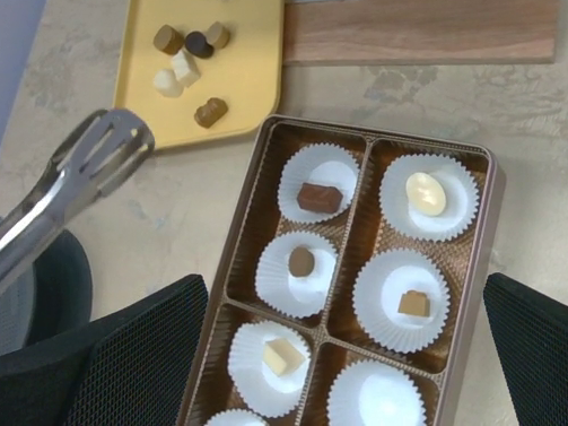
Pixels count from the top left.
Prompt: gripper has to go right for the wooden board at (462, 2)? Answer yes or no.
Response: Yes.

Prompt: is the yellow tray at (239, 80) left of the jaws
Answer yes or no.
Response: Yes.

Prompt: By how much should the gripper move forward to bring its tips level with the yellow tray at (239, 80) in mm?
Response: 342 millimetres.

Prompt: from the fingertips, is the chocolate at (319, 199) under 150 millimetres away
Answer yes or no.
Response: No.

Prompt: Forward distance along the tool axis, fingertips to the brown box at (359, 233) in mm?
Response: 164 millimetres.

Prompt: How far should I advance the hand so its fingertips are level with the wooden board at (462, 2) in mm?
Response: 322 millimetres.

Prompt: Lateral shift needed to align the end effector with the brown box at (359, 233) in mm?
Response: 9 millimetres to the right.

